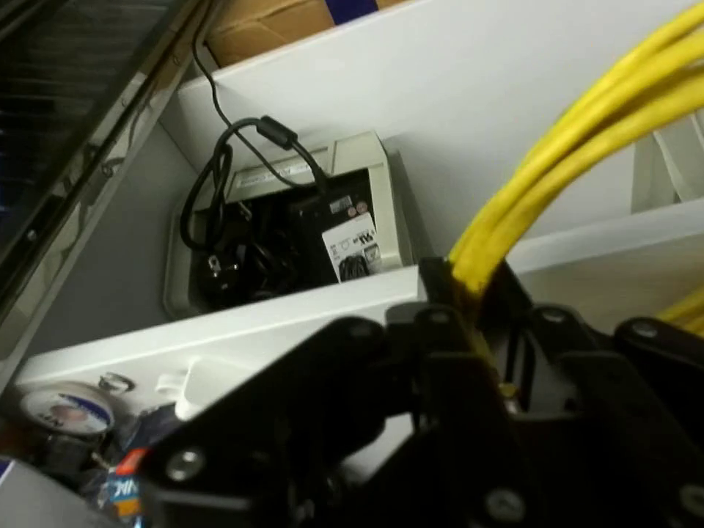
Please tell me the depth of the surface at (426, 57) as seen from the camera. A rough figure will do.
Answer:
around 0.50 m
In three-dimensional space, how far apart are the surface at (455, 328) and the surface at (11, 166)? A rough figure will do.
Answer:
around 0.35 m
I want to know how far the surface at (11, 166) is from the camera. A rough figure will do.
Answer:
around 0.36 m
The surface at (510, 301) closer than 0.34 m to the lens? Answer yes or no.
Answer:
yes
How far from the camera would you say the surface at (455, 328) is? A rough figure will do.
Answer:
around 0.12 m
